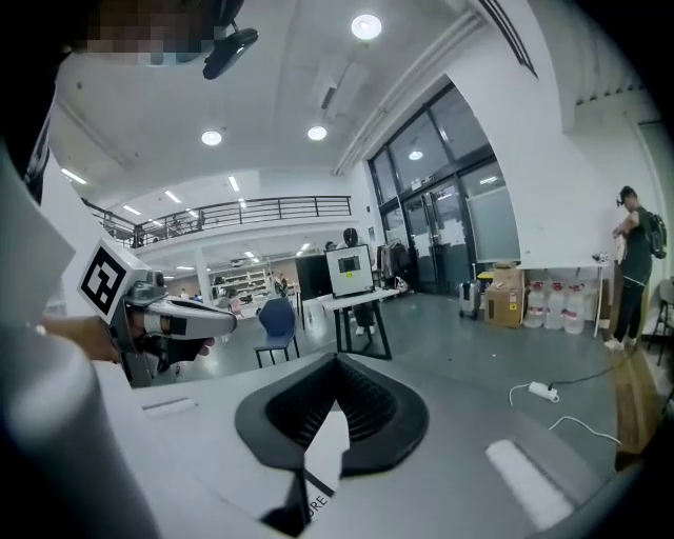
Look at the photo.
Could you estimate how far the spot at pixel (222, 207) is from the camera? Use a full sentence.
From the viewpoint of this photo, the spot at pixel (222, 207) is 4.47 m away.
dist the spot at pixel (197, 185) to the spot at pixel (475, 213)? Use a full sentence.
Taking depth into account, the spot at pixel (197, 185) and the spot at pixel (475, 213) are 8.59 m apart.
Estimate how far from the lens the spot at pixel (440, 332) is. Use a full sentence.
From the viewpoint of this photo, the spot at pixel (440, 332) is 1.86 m away.
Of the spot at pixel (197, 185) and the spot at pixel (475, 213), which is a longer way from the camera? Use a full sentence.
Out of the spot at pixel (197, 185) and the spot at pixel (475, 213), the one further from the camera is the spot at pixel (197, 185).
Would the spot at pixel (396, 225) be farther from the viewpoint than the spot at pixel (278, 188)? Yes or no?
no
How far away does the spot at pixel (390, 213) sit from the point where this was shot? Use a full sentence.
The distance between the lens and the spot at pixel (390, 213) is 4.50 m.
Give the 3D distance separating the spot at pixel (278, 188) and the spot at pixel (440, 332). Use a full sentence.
The distance from the spot at pixel (278, 188) to the spot at pixel (440, 332) is 6.04 m.
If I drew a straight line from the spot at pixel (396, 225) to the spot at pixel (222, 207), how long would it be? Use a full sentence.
distance from the spot at pixel (396, 225) to the spot at pixel (222, 207) is roughly 5.64 m
